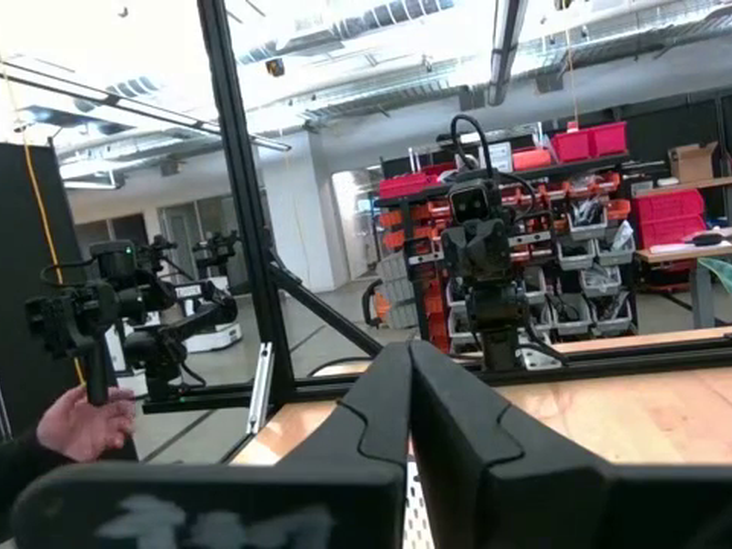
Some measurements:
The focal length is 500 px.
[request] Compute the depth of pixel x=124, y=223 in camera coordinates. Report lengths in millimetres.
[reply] 4958
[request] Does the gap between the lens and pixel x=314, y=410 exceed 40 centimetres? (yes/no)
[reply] Yes
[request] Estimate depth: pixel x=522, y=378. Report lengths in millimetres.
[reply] 717
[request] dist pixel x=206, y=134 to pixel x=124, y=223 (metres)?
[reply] 1.237
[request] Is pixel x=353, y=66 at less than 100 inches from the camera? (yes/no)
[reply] No
